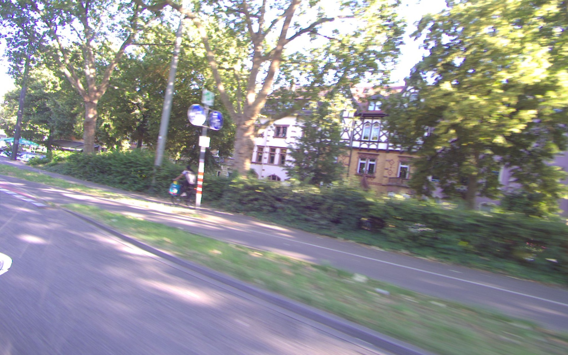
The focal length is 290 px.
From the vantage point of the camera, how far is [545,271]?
259 inches

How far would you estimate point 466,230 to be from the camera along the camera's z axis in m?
7.29

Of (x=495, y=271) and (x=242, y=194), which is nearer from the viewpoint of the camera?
(x=495, y=271)

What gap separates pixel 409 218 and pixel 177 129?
28.5 m

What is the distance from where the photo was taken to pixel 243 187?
11222 millimetres

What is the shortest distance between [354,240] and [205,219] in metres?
4.54

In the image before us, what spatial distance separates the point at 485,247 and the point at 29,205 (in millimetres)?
12275

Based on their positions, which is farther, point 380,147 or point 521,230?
point 380,147

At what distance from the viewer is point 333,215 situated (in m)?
9.29

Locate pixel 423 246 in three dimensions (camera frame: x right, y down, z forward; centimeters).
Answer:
(380, 161, 801)

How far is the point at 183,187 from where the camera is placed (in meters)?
11.0

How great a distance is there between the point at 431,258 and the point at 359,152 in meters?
27.9

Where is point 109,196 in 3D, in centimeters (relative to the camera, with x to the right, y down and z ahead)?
(-688, 41, 1143)

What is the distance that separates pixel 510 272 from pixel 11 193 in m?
14.6

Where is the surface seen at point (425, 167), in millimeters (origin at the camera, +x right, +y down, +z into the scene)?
(9902, -1243, 20598)

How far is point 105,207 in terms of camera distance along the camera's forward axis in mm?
8992

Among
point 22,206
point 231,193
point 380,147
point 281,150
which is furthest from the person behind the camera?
point 281,150

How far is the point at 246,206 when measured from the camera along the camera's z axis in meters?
10.8

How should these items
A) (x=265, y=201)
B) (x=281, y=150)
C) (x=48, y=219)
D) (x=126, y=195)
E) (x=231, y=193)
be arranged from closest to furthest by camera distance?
1. (x=48, y=219)
2. (x=265, y=201)
3. (x=231, y=193)
4. (x=126, y=195)
5. (x=281, y=150)

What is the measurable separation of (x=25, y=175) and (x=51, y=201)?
27.9 feet

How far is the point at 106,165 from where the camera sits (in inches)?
658

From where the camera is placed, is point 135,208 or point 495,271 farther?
point 135,208

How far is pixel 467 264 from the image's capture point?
7.23 meters
